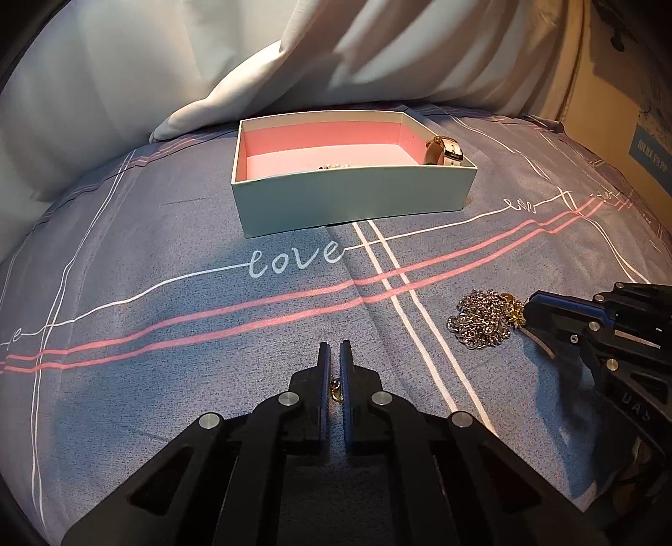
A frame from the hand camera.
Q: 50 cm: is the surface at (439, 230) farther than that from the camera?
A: No
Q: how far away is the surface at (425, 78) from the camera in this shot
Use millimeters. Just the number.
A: 336
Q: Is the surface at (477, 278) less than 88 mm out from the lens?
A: No
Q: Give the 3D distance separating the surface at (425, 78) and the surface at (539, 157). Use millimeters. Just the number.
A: 255
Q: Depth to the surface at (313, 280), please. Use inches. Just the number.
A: 6.2
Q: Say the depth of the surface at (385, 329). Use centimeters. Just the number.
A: 14.0
